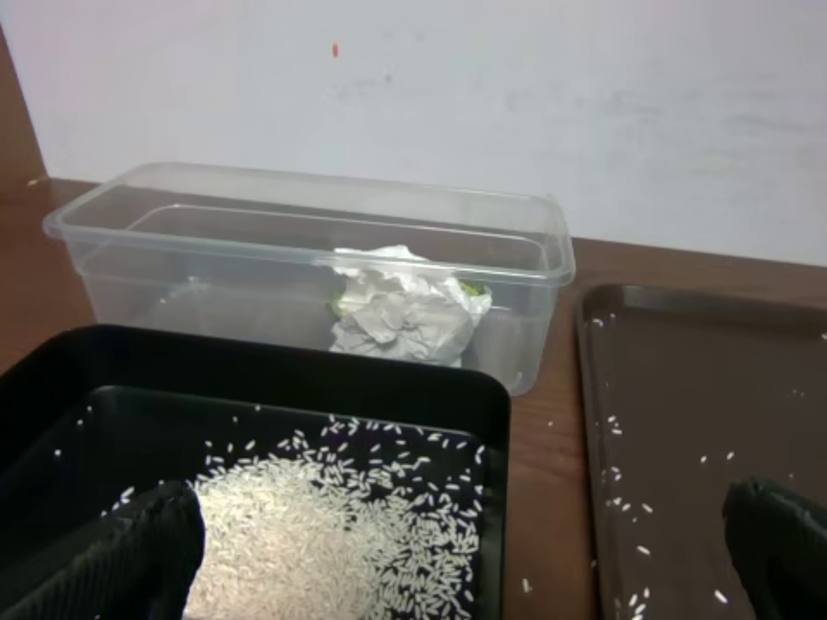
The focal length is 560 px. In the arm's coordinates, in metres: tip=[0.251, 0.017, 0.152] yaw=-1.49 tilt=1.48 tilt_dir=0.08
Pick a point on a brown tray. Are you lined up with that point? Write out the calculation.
Brown tray: pixel (795, 388)
Going straight down, the gripper lands: below the picture
Gap right in the picture ≈ 0.257 m
Gap up in the picture ≈ 0.254 m
Picture right, in the arm's axes = (cos(yaw), sin(yaw)) = (cos(-1.49), sin(-1.49)) = (0.081, -0.997)
Picture up, in the arm's axes = (-sin(yaw), cos(yaw)) = (0.997, 0.081)
Move = gap right · picture right + gap up · picture up = 0.257 · (0.081, -0.997) + 0.254 · (0.997, 0.081) = (0.274, -0.236) m
Target = tip + move = (0.251, 0.017) + (0.274, -0.236) = (0.525, -0.219) m
Length of the move = √(0.274² + (-0.236)²) = 0.362 m
Lined up (within 0.02 m)? 0.362 ≥ 0.02, so no
